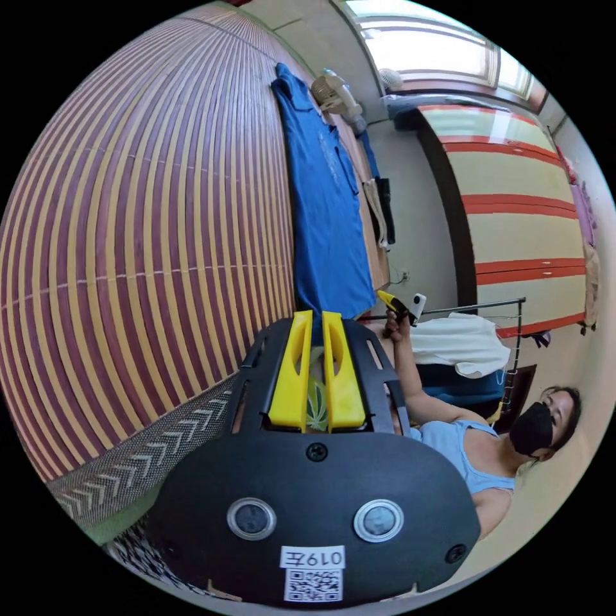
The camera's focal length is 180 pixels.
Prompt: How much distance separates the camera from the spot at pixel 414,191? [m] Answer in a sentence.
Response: The z-distance from the camera to the spot at pixel 414,191 is 2.01 metres.

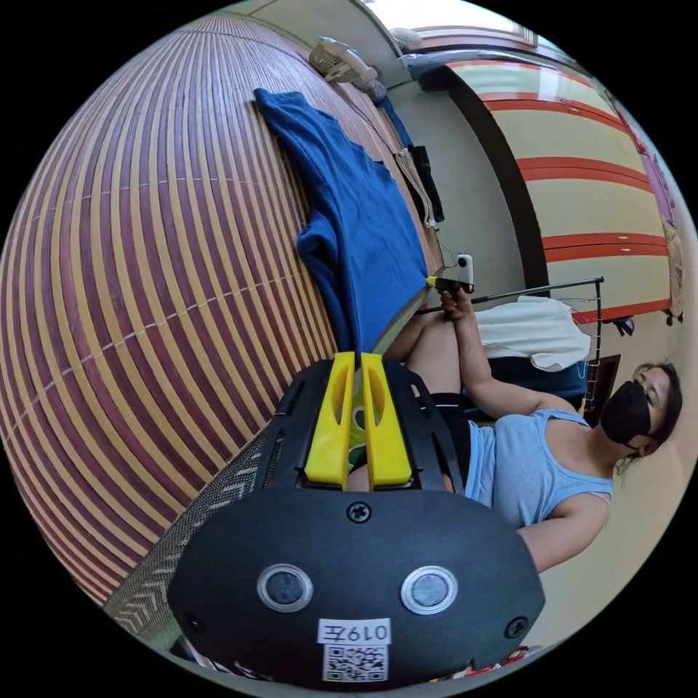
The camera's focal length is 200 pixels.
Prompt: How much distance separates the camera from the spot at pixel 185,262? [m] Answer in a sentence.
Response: The z-distance from the camera to the spot at pixel 185,262 is 0.12 metres.

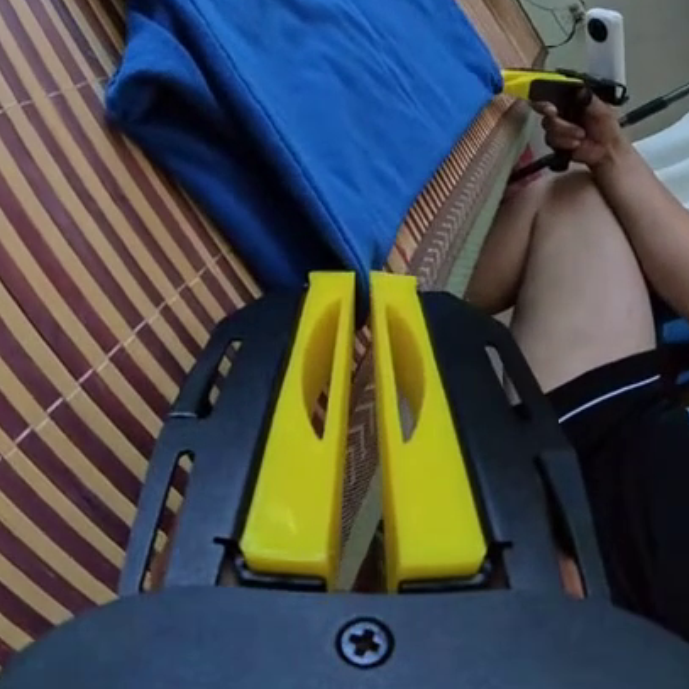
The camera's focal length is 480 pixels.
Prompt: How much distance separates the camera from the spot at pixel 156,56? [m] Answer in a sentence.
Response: The z-distance from the camera to the spot at pixel 156,56 is 0.20 metres.

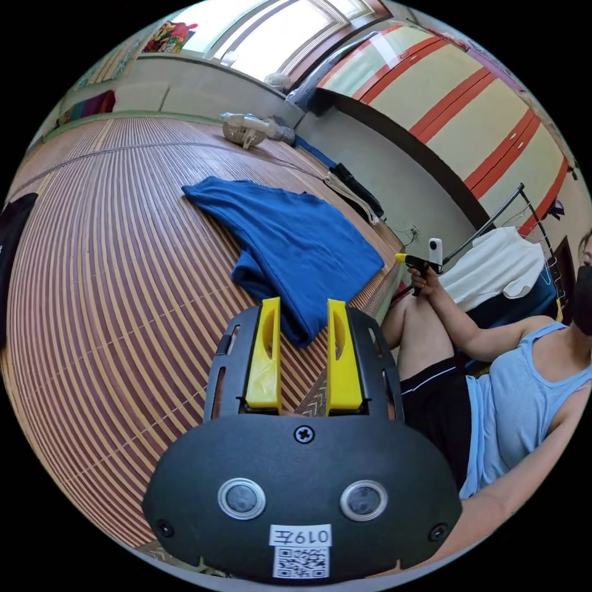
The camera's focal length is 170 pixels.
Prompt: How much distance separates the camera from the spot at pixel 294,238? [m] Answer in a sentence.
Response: The z-distance from the camera to the spot at pixel 294,238 is 0.52 metres.

